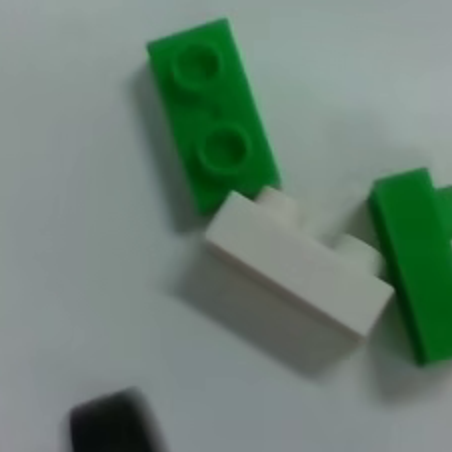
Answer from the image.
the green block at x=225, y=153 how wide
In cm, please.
1.6 centimetres.
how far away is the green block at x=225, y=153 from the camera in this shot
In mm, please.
217 millimetres.
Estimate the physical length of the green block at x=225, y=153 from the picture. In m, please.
0.031 metres.
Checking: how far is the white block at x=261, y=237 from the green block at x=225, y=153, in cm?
1.9 centimetres.
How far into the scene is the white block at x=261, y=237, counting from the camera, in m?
0.207 metres.
